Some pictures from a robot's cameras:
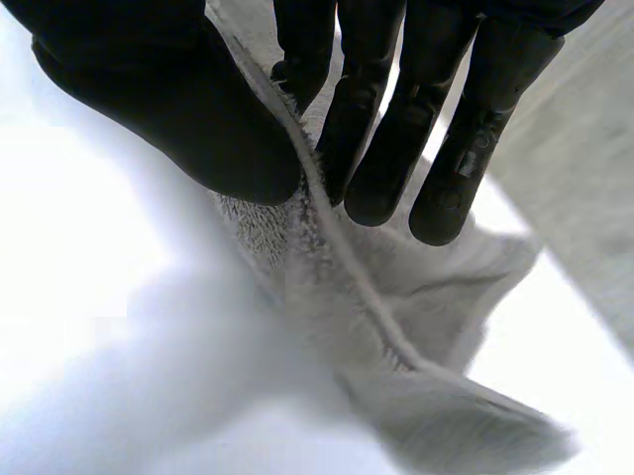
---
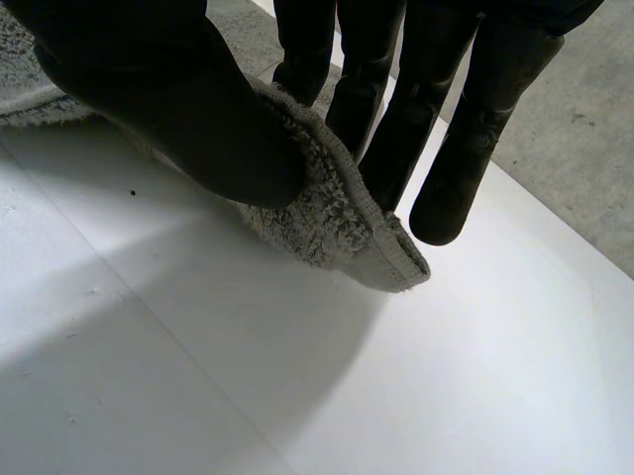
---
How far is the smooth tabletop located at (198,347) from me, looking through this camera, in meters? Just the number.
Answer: 0.126
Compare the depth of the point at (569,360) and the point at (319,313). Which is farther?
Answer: point at (569,360)
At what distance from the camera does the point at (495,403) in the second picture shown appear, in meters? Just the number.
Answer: 0.185
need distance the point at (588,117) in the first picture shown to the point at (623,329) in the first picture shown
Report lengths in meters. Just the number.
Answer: 0.266
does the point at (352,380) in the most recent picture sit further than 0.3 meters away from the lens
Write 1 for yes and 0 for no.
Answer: 0
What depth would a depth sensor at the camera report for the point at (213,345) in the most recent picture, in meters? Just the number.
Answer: 0.129
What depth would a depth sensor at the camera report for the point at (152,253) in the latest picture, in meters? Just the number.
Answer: 0.140
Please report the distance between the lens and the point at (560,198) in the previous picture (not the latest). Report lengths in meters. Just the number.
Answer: 0.512
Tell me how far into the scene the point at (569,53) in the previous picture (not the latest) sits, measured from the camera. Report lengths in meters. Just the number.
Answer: 0.491
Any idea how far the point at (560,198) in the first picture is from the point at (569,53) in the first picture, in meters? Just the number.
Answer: 0.183
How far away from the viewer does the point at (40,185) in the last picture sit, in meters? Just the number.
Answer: 0.135
